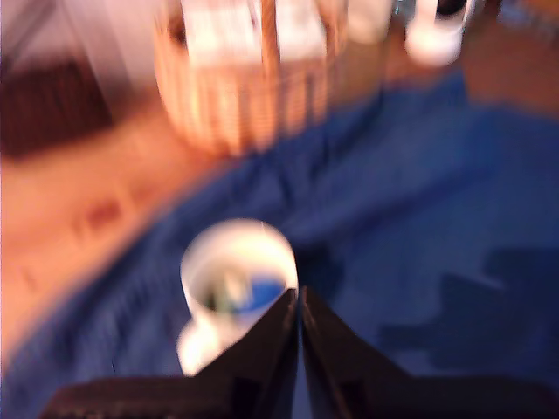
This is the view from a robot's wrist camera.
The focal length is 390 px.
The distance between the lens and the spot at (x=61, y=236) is 39 cm.
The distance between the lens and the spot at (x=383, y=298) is 35 cm.
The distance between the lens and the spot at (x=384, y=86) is 49 cm.
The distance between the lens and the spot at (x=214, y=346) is 29 cm.
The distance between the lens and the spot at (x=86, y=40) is 50 cm.
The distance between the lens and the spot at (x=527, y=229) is 39 cm.
